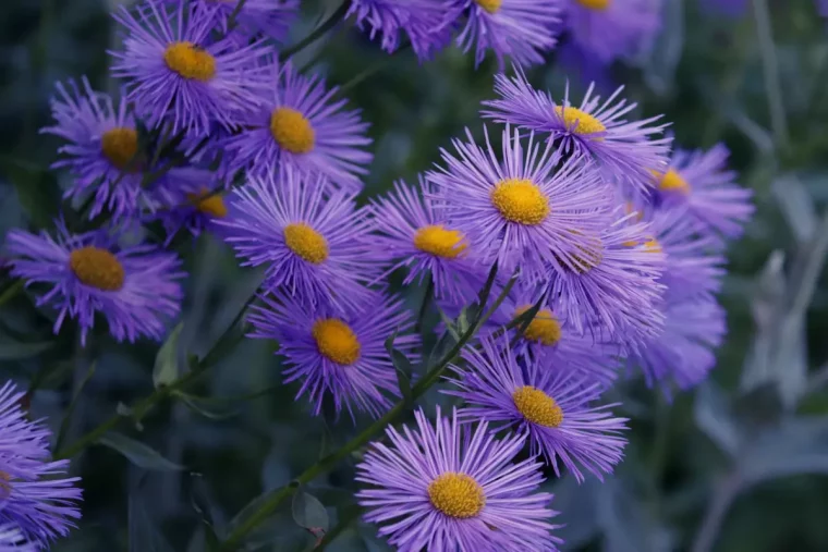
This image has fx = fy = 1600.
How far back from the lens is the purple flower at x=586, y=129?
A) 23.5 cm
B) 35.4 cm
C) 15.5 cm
B)
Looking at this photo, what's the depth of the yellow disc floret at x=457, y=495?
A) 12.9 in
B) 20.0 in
A)
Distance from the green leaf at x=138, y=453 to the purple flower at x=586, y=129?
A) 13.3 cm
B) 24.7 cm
A)
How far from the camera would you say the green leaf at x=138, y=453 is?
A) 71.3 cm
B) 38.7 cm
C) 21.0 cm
B)
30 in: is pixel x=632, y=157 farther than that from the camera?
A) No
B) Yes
A)
